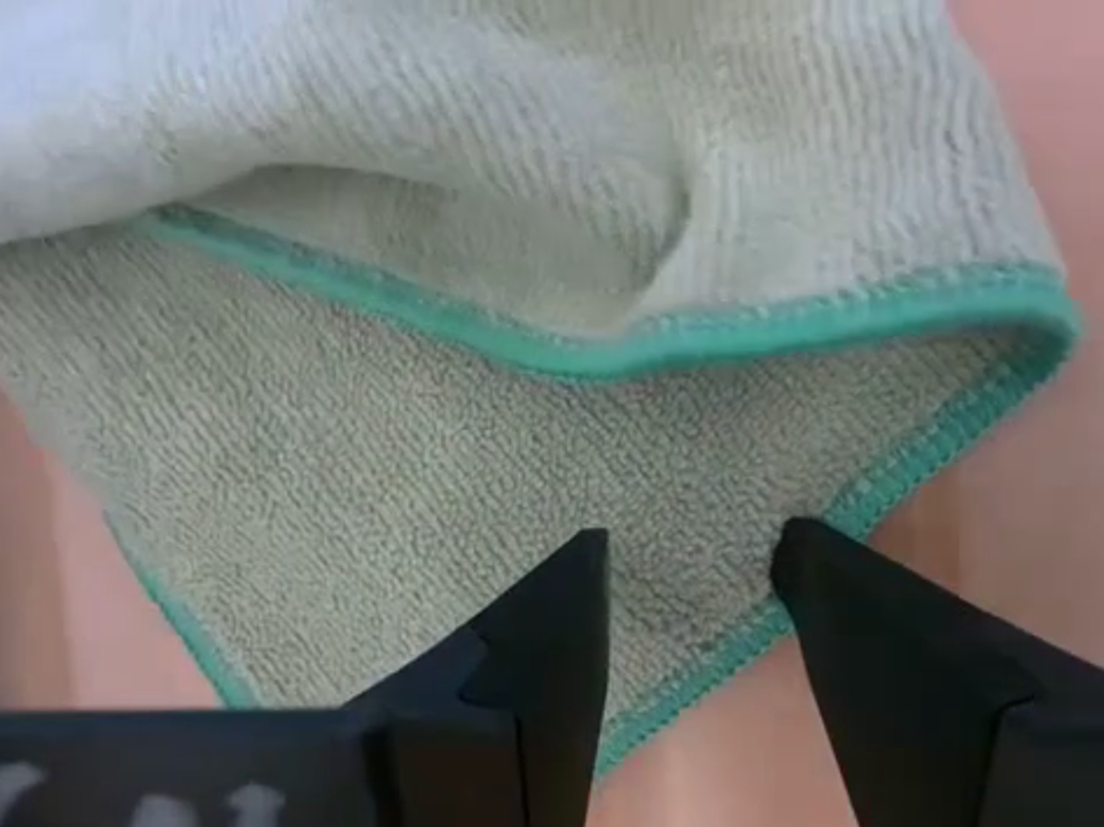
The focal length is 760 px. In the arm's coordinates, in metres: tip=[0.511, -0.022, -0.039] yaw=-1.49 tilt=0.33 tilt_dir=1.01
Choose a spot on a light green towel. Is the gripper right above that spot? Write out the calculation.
Light green towel: at (577, 445)
Where the gripper would land: (707, 546)
Error right in the image: about -0.021 m
Error up in the image: about 0.016 m
Image right, in the arm's axes = (cos(yaw), sin(yaw)) = (cos(-1.49), sin(-1.49)) = (0.081, -0.997)
Image up, in the arm's axes = (-sin(yaw), cos(yaw)) = (0.997, 0.081)
Move = error right * image right + error up * image up = -0.021 * (0.081, -0.997) + 0.016 * (0.997, 0.081) = (0.014, 0.022) m
Target = tip + move = (0.511, -0.022) + (0.014, 0.022) = (0.525, 0.000) m
Distance to move = sqrt(0.014^2 + 0.022^2) = 0.026 m
Lined up (within 0.02 m)? 0.026 >= 0.02, so no
